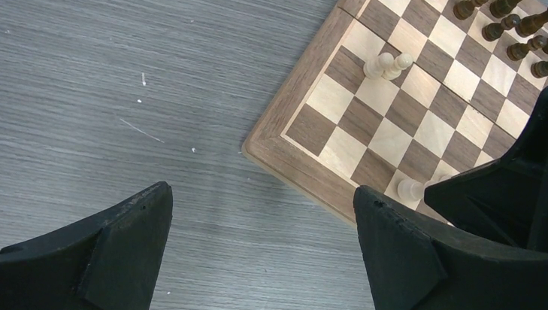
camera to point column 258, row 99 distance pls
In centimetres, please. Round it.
about 27cm

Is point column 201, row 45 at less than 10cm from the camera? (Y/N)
N

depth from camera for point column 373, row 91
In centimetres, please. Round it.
about 27cm

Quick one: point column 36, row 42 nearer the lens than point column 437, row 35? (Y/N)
Y

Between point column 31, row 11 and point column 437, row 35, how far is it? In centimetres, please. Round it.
about 33cm

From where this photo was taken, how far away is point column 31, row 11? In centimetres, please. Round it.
about 24cm

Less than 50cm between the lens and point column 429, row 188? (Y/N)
Y

